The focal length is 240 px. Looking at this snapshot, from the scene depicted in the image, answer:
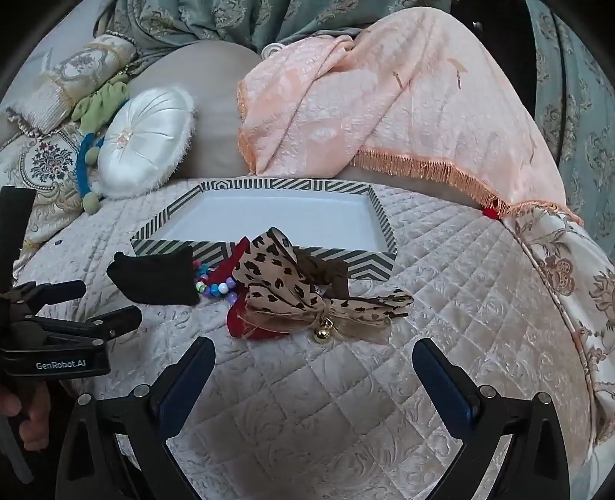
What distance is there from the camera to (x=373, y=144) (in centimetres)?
46.0

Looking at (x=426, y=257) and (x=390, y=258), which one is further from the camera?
(x=426, y=257)

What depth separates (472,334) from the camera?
0.185 meters

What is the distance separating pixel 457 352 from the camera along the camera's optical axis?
170 mm

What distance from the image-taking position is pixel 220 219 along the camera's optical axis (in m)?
0.350

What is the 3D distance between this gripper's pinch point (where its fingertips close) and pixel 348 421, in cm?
6.5

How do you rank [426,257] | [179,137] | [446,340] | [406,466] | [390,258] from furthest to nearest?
1. [179,137]
2. [426,257]
3. [390,258]
4. [446,340]
5. [406,466]

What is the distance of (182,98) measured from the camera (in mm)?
471

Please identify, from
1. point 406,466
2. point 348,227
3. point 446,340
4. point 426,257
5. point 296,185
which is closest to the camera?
point 406,466

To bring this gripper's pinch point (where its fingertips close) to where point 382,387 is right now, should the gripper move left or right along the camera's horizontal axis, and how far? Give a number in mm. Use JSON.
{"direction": "right", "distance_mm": 51}

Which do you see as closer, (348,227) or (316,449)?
(316,449)

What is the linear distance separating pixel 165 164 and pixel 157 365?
54.6 centimetres

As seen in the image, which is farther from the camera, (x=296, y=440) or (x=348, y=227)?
(x=348, y=227)

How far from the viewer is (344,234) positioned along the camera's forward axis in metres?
0.319

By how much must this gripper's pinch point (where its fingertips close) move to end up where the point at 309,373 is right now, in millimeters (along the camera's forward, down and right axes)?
(31, 36, -1)

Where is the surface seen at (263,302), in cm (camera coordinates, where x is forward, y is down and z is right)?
(15.1, 1.9, -3.0)

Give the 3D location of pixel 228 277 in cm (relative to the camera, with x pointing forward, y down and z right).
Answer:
(20.7, 0.4, -7.4)

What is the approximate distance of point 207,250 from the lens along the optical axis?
0.239 m

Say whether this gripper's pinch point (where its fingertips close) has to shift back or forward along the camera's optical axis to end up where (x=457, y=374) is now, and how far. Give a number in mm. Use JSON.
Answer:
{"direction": "back", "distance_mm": 58}

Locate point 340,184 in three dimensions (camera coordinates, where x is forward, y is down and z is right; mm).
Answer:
(399, -159, 55)

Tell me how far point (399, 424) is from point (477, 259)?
0.274 m

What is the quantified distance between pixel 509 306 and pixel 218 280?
1.088 feet

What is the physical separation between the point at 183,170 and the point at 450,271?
0.756 meters

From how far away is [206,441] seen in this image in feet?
0.378

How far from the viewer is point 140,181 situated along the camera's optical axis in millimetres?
475

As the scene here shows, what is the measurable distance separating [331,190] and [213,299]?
0.290 meters

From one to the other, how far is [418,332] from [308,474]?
0.479 feet
